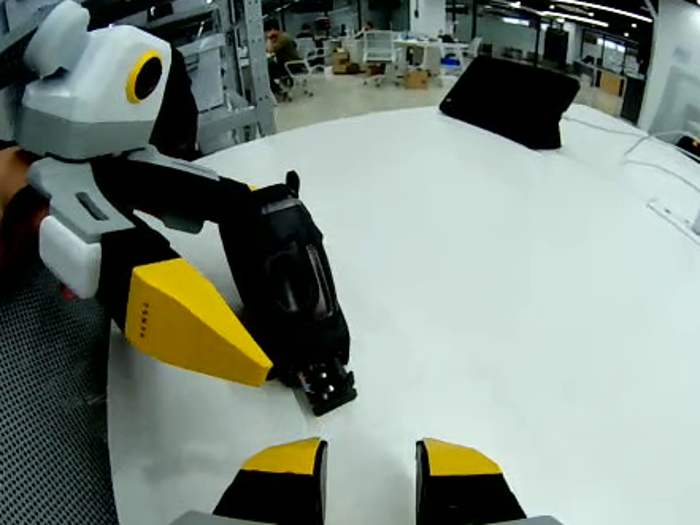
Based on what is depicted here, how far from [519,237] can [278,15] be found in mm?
5929

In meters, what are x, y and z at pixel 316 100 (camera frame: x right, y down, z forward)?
(-0.387, -1.788, 3.402)

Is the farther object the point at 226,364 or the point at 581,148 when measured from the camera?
the point at 581,148

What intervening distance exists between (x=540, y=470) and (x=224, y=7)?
61.32 inches

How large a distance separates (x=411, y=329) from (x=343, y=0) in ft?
20.126

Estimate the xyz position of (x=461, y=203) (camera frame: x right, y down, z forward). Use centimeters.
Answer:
(10.4, -5.6, 30.2)

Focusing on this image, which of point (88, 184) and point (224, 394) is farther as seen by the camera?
point (224, 394)

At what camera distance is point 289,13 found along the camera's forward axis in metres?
4.388

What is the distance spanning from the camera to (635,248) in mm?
238

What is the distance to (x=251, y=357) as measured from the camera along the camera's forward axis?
92 mm

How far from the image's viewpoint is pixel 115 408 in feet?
0.528

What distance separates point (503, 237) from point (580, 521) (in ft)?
0.721

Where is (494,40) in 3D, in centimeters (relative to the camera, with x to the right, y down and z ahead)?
(229.7, -370.9, 428.3)

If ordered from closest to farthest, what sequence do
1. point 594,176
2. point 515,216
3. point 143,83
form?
point 143,83 < point 515,216 < point 594,176

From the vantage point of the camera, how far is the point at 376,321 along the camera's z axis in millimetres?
202

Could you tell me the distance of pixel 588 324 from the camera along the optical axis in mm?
182

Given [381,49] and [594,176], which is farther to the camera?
[381,49]

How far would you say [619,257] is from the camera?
0.754 ft

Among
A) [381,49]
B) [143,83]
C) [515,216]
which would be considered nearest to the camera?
[143,83]

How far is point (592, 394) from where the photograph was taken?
0.144 m

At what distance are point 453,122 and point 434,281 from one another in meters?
0.392

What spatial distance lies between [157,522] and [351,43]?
495.5cm

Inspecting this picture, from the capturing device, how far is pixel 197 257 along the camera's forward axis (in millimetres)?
267
